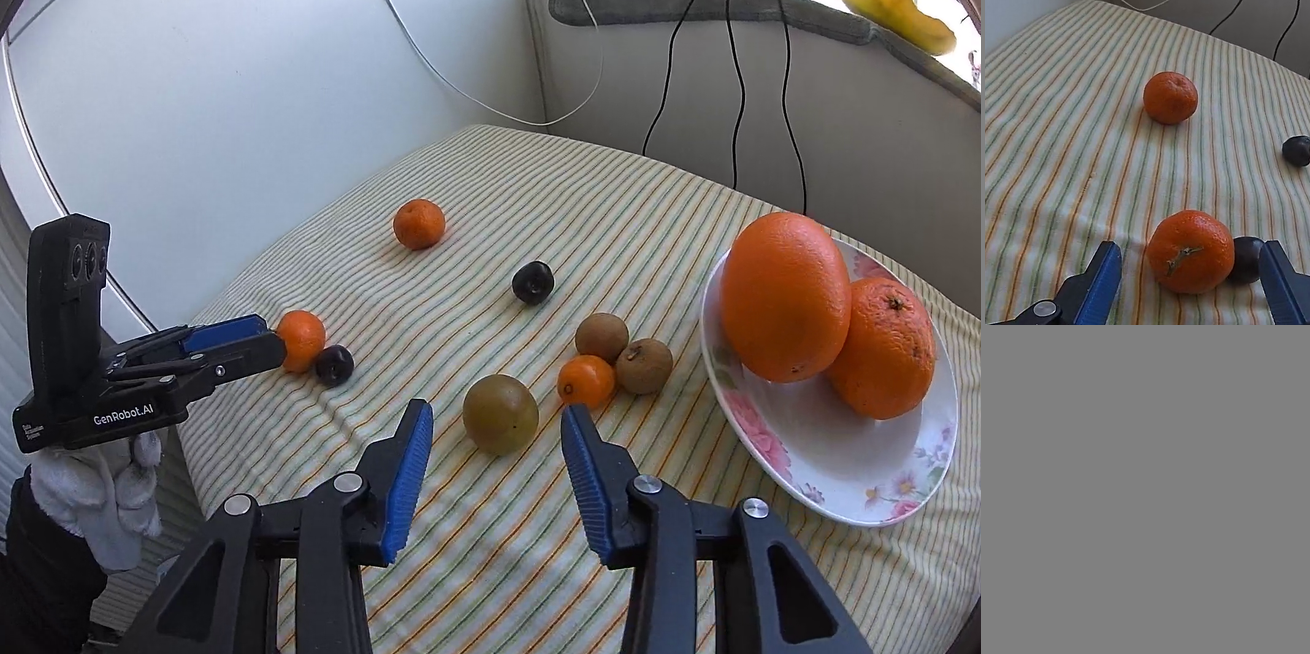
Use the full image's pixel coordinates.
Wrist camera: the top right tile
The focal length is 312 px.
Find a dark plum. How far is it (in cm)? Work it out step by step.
Position in the image: (1246, 260)
Opposite edges: (1241, 284), (1250, 236)
Size in the image = √((1250 − 1241)² + (284 − 236)²) = 49 px
Real size ≈ 2.4 cm
Depth = focal length × real size ÷ size in the image = 312 × 2.4 ÷ 49 = 15.3 cm
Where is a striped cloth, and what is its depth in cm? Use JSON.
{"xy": [1020, 160], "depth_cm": 15.7}
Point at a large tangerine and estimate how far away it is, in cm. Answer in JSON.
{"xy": [1190, 251], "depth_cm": 12.3}
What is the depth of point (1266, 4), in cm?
47.1
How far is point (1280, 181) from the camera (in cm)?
22.4
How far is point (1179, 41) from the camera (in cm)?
33.9
